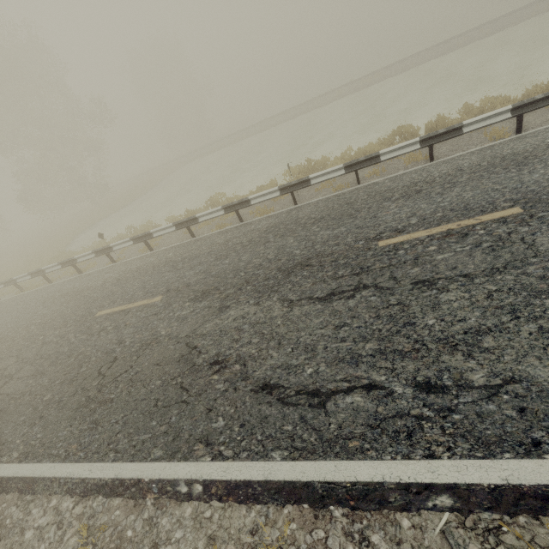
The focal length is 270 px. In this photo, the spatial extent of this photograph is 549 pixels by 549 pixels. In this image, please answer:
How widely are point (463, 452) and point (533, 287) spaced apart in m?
2.23

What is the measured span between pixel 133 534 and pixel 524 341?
473 centimetres

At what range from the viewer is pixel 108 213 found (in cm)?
2669

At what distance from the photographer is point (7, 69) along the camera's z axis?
886 inches

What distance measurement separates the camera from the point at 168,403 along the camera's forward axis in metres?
4.10

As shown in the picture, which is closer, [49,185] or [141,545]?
[141,545]

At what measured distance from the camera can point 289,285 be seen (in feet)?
17.1

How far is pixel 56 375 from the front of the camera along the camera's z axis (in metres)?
5.86

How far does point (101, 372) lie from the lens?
17.4 ft

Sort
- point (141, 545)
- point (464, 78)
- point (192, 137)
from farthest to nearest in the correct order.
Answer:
1. point (192, 137)
2. point (464, 78)
3. point (141, 545)

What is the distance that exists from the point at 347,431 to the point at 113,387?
412 centimetres

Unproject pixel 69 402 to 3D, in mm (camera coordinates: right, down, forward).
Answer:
(-3736, 2332, 4992)

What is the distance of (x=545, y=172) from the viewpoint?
5.02 m

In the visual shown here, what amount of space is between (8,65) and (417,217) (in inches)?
1325

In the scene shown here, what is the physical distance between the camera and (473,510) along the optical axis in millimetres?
2203

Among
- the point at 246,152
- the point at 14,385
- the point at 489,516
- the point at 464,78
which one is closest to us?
the point at 489,516

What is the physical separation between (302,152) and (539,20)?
92.3 ft

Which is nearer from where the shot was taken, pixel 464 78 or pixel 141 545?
pixel 141 545

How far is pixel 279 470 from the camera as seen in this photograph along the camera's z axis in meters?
2.87

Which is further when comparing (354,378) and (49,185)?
(49,185)

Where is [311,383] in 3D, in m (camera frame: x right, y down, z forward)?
(0.47, 1.38, 3.46)
